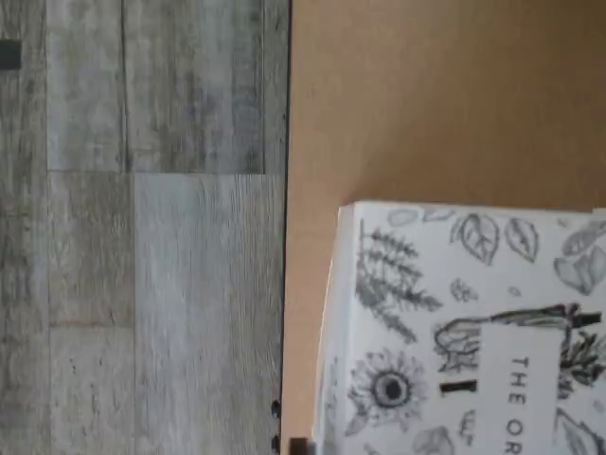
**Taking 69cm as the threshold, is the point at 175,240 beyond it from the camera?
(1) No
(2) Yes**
1

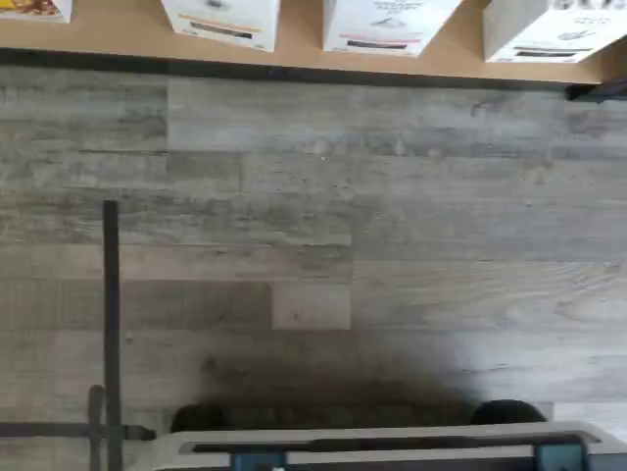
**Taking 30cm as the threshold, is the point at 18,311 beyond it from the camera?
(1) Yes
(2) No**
1

